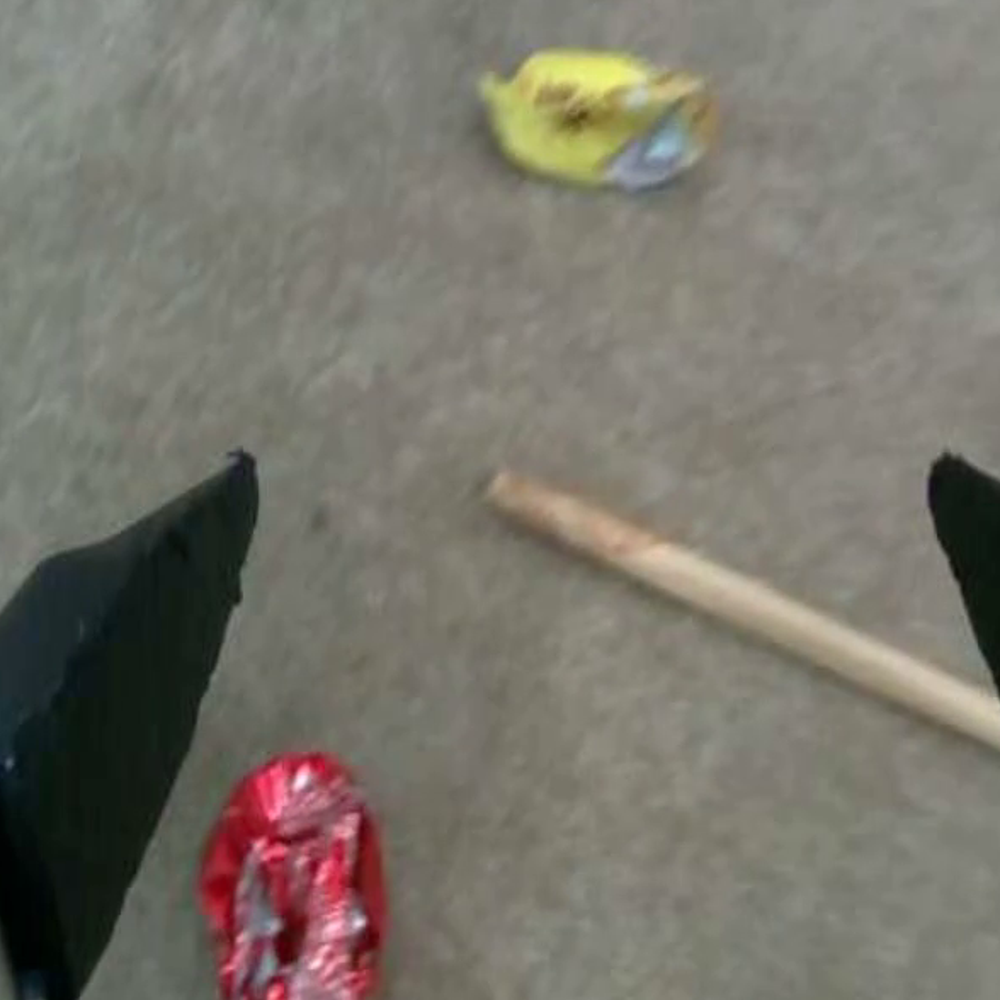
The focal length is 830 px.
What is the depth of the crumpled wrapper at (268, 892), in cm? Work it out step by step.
Real size ≈ 5.4 cm
Opposite edges: (201, 894), (385, 890)
Apparent size = √((385 - 201)² + (894 - 890)²) = 184 px
Distance from the camera = focal length · real size / apparent size = 830 · 5.4 / 184 = 24.4 cm
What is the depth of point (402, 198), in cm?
38.5
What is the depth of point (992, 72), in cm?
50.0
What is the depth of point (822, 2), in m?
0.491
